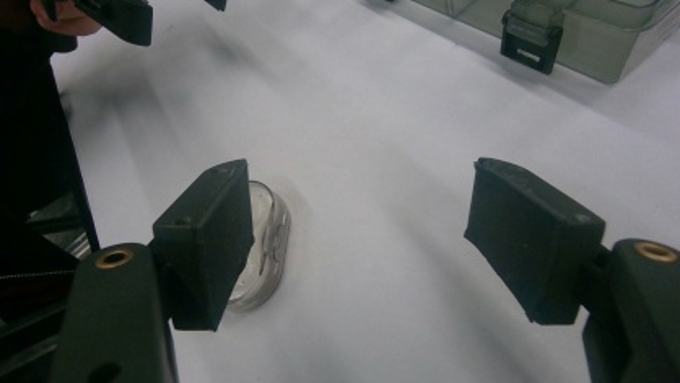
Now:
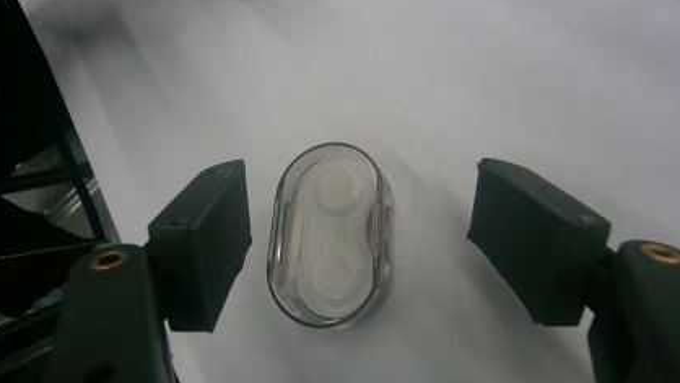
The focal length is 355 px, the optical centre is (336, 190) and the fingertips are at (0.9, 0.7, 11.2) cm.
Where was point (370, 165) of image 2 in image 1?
[268, 196]
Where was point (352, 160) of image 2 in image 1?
[259, 192]
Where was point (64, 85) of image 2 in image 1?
[87, 137]
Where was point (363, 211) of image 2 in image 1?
[262, 225]
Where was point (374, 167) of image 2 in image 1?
[273, 197]
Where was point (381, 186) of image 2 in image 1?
[273, 210]
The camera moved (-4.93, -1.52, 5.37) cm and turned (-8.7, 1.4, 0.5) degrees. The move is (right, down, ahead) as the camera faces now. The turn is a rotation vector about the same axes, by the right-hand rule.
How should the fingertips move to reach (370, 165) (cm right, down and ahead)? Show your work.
Match in image 1: (268, 196)
Lens distortion: small
With the camera's turn undone = (268, 196) rotated by (8.7, -1.4, -0.5) degrees = (258, 142)
Parallax in x = 258 - 370 = -112 px
Pixels from centre = 258 - 336 = -78 px
Depth = (focal length * move right - pixels from centre * move ahead) / parallax = (355 * (-4.93) - (-78) * 5.37) / (-112) = (-1750.15 - (-418.86)) / (-112) = -1331.29 / (-112) = 11.9 cm
Right of the camera = (x - centre x) * depth / focal length = (370 - 336) * 11.9 / 355 = 1.1 cm
Down from the camera = (y - centre y) * depth / focal length = (165 - 190) * 11.9 / 355 = -0.8 cm
Offset = (right, down, depth) - fingertips = (1.1, -0.8, 11.9) - (0.9, 0.7, 11.2) = (0.2, -1.5, 0.7) cm
Would closing now pinch that exact spot? maybe
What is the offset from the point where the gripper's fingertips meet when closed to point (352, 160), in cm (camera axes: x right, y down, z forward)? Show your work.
Match in image 1: (259, 192)
Lens distortion: small
With the camera's turn undone = (259, 192) rotated by (8.7, -1.4, -0.5) degrees = (249, 138)
Parallax in x = 249 - 352 = -103 px
Pixels from centre = 249 - 336 = -87 px
Depth = (focal length * move right - pixels from centre * move ahead) / parallax = (355 * (-4.93) - (-87) * 5.37) / (-103) = (-1750.15 - (-467.19)) / (-103) = -1282.96 / (-103) = 12.5 cm
Right of the camera = (x - centre x) * depth / focal length = (352 - 336) * 12.5 / 355 = 0.6 cm
Down from the camera = (y - centre y) * depth / focal length = (160 - 190) * 12.5 / 355 = -1.1 cm
Offset = (right, down, depth) - fingertips = (0.6, -1.1, 12.5) - (0.9, 0.7, 11.2) = (-0.3, -1.8, 1.3) cm
Would closing now pinch that exact spot? no
